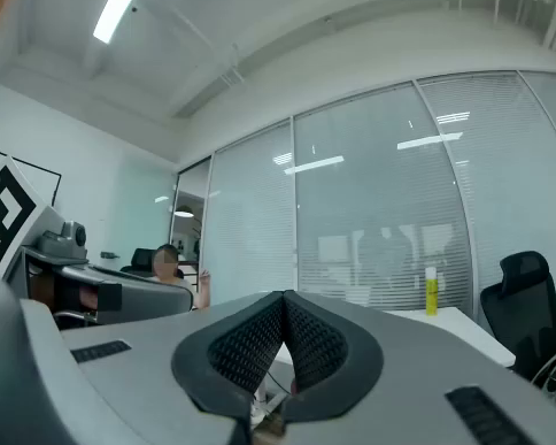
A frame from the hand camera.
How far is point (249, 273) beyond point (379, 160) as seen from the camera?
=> ~0.41 m
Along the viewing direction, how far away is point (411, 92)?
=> ~0.87 m
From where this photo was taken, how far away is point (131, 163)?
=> ~1.93 m
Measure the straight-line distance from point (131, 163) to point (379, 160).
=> ~2.89 m
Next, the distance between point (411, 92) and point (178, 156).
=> ~3.06 m
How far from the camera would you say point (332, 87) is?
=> ~1.22 m
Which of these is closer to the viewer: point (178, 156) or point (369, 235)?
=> point (369, 235)
